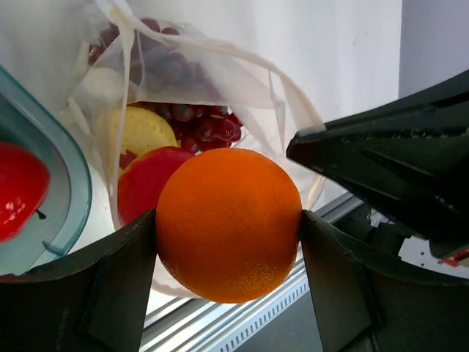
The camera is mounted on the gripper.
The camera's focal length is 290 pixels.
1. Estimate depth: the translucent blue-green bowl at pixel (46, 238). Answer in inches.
approximately 9.0 inches
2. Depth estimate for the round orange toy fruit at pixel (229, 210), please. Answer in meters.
approximately 0.115 meters
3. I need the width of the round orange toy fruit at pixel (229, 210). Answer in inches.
approximately 2.5 inches
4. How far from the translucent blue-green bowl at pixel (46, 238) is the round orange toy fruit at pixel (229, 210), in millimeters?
approximately 191 millimeters
